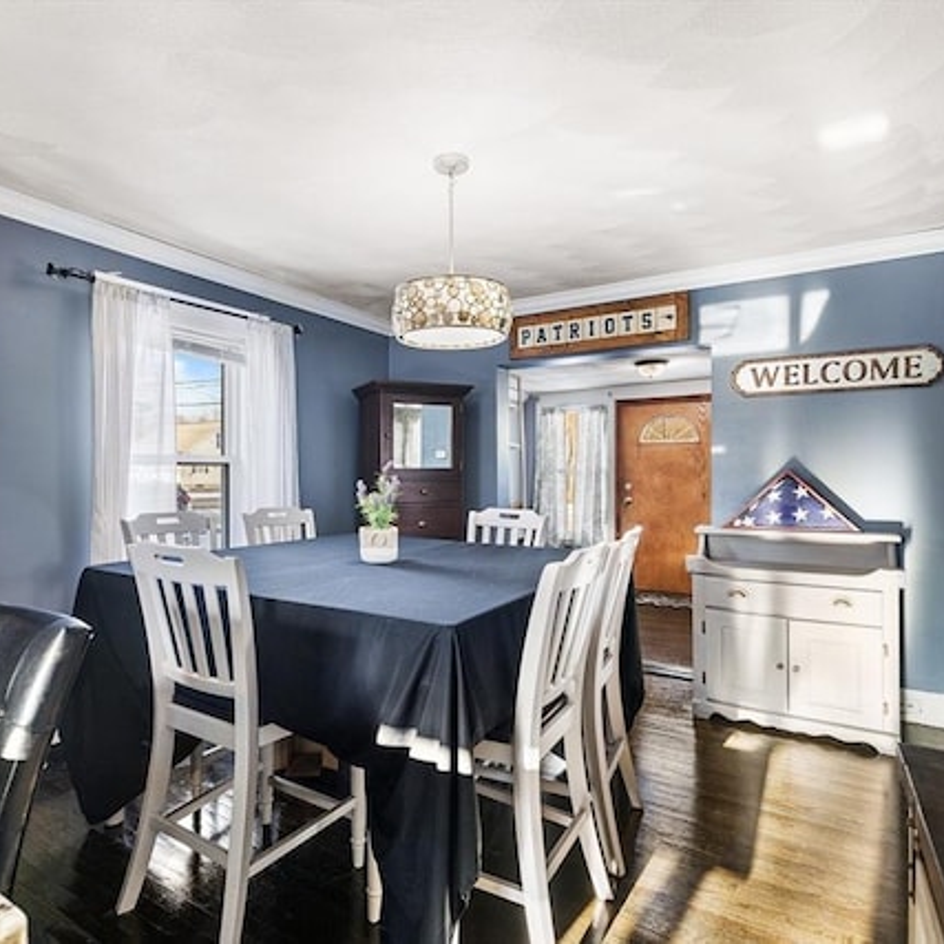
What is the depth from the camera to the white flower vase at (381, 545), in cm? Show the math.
Edges: (358, 545), (399, 545)
Actual size parallel to the image plane ≈ 16.2 cm
Apparent size = 399 − 358 = 41 px
Focal length ≈ 640 px
Distance = focal length × actual size ÷ apparent size = 640 × 16.2 ÷ 41 = 252.9 cm
